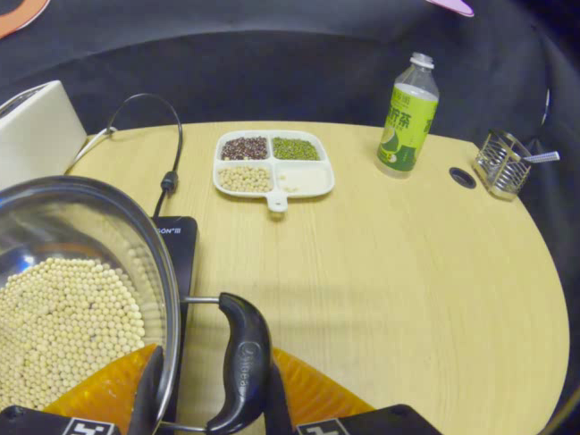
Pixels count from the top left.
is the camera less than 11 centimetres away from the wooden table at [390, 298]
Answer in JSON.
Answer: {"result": false}
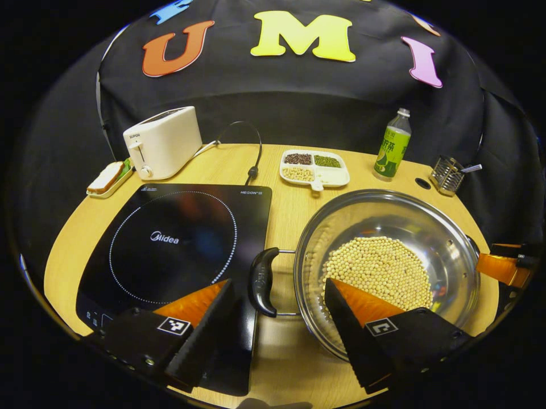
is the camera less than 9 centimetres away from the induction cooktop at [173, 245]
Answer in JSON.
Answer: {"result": false}
